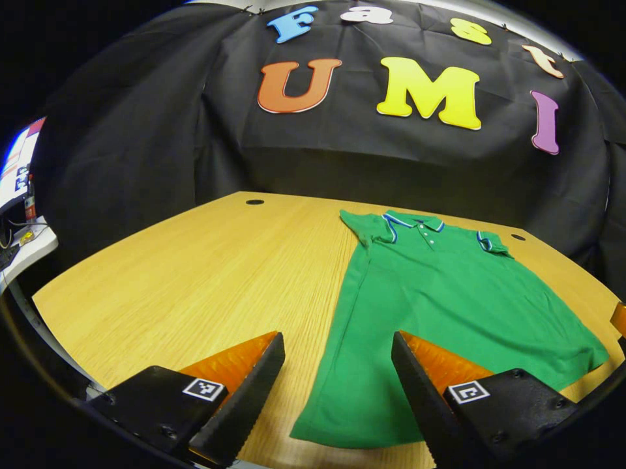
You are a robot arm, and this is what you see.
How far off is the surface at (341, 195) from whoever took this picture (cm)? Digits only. 68.0
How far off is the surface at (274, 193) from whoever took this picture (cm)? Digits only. 72.8
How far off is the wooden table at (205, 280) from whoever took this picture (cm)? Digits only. 27.5
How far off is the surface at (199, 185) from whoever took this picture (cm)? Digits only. 76.6
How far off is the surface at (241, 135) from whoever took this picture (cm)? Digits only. 68.3
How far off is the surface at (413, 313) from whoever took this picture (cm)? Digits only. 20.7
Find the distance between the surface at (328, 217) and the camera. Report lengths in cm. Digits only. 51.8
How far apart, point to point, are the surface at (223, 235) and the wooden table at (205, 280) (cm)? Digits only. 15.4
